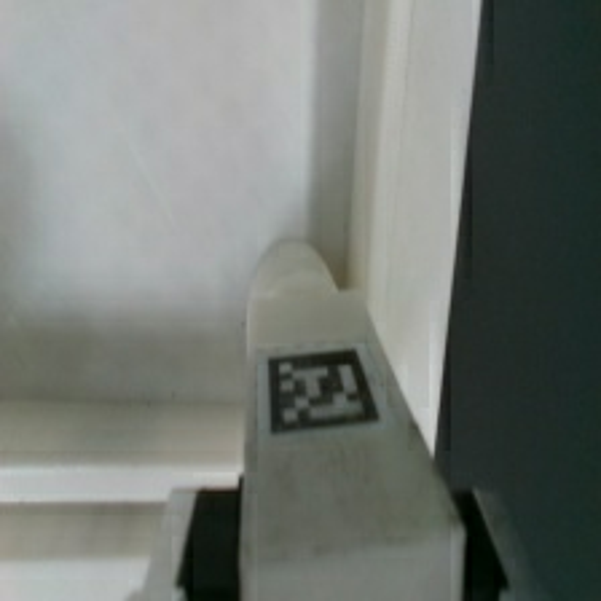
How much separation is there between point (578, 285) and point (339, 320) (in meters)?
0.121

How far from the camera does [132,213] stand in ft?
0.439

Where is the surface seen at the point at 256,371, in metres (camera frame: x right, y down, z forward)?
(-0.010, 0.009, 0.090)

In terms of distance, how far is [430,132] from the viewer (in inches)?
4.75

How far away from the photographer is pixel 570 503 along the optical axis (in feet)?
0.616

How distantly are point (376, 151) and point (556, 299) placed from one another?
9.6 centimetres

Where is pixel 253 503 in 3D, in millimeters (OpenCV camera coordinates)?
(-7, 17, 62)

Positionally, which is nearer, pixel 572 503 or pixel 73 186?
pixel 73 186

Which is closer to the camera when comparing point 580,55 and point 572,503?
point 580,55

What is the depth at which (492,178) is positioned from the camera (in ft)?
0.514

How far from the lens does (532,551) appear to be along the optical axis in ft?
0.617

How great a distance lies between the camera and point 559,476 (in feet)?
0.605

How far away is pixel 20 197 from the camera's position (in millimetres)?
128

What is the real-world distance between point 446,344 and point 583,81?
7.4 cm

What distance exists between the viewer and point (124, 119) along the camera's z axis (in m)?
0.130

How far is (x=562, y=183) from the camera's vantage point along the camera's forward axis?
16.2cm

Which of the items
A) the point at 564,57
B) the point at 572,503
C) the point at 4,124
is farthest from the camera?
the point at 572,503

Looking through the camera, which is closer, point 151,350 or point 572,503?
point 151,350

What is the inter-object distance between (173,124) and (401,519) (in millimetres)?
102

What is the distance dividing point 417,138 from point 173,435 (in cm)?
9.1

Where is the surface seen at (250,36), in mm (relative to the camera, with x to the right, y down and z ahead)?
(-17, -46, 132)

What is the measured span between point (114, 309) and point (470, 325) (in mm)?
129

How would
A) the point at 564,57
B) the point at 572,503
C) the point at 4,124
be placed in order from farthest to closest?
the point at 572,503 → the point at 564,57 → the point at 4,124
